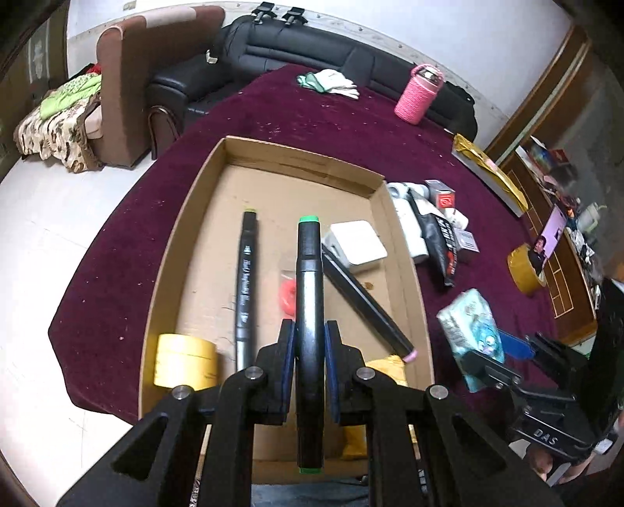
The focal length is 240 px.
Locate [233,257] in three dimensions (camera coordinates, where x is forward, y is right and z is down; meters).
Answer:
(0.197, -0.065, -0.005)

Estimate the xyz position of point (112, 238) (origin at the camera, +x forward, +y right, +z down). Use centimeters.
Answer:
(16.9, -18.7, -2.4)

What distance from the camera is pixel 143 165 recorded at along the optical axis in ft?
3.579

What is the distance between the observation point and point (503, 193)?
494 mm

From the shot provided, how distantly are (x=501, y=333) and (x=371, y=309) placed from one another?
4.83 inches

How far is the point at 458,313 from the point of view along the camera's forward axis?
15.6cm

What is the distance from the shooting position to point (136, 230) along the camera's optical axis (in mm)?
182

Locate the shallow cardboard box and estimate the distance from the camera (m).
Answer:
[301, 156], 0.255 m

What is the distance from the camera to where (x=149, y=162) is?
3.657 feet

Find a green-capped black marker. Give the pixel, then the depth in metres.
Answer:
(309, 273), 0.125 metres

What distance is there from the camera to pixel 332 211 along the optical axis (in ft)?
0.874

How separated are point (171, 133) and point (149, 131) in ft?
0.628

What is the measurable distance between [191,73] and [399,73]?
4.025 ft

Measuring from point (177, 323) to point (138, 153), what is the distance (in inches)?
56.68

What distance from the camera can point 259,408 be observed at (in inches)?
2.60

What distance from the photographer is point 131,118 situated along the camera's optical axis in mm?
818

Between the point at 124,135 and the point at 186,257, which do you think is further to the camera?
the point at 124,135

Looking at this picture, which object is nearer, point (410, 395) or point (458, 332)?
point (410, 395)

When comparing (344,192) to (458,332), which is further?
(344,192)
